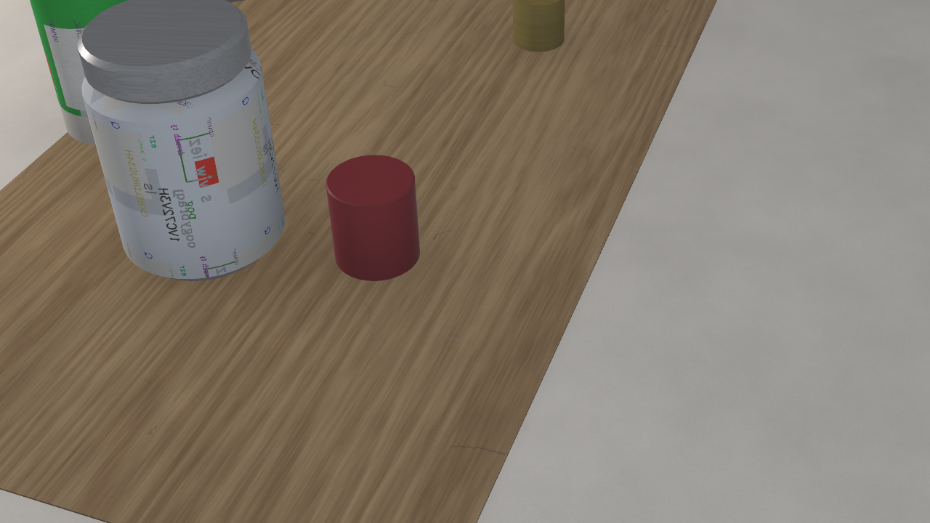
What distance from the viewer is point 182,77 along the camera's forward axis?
41.0cm

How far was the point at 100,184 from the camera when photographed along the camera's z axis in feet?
1.71

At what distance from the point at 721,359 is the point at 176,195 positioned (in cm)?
20.7

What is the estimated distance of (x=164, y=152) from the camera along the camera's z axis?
42.3 centimetres

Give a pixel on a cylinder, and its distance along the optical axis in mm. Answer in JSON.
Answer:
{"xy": [373, 217], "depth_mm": 445}

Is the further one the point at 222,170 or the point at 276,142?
the point at 276,142

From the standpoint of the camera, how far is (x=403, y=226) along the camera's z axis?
0.45m

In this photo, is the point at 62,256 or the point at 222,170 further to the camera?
the point at 62,256

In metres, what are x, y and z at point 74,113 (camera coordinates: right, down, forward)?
(-0.177, -0.067, 0.540)

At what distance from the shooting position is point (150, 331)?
44.6 centimetres

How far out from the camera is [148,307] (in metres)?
0.46

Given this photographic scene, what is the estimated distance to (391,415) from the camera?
408 mm

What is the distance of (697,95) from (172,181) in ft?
0.85

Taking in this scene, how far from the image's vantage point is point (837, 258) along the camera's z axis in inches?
18.44

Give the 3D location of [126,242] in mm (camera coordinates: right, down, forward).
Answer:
(-132, -8, 464)

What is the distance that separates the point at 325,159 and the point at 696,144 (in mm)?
167

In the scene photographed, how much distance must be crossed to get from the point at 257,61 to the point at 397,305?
0.347 ft

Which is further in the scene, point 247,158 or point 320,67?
point 320,67
